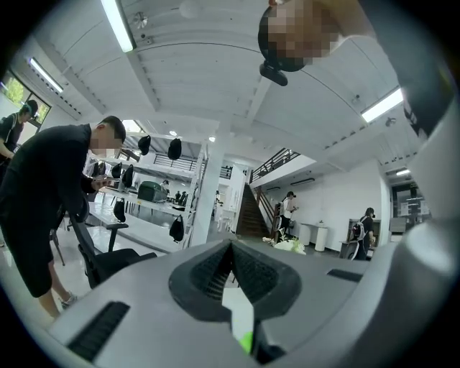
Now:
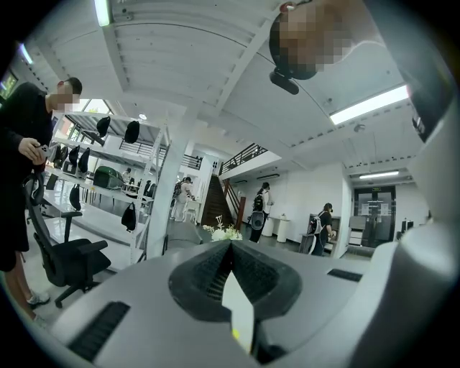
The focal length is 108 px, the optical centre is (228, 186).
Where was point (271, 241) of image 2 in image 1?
[307, 250]
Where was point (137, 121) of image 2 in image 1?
[178, 139]
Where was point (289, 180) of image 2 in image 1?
[325, 183]
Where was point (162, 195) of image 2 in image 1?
[204, 206]
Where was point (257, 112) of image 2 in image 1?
[288, 118]
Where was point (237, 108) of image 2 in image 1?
[267, 117]
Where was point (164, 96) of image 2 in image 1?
[196, 113]
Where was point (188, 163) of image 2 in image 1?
[220, 173]
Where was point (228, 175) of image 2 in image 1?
[259, 182]
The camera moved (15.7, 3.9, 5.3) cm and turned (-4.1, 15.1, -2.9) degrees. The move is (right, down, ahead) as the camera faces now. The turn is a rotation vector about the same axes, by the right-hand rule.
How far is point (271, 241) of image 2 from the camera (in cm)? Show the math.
Match in image 1: (307, 250)
Lens distortion: too large to triangulate
Depth ≈ 289.5 cm
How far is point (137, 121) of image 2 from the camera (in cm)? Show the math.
Match in image 1: (178, 139)
Lens distortion: too large to triangulate
Depth ≈ 85.2 cm
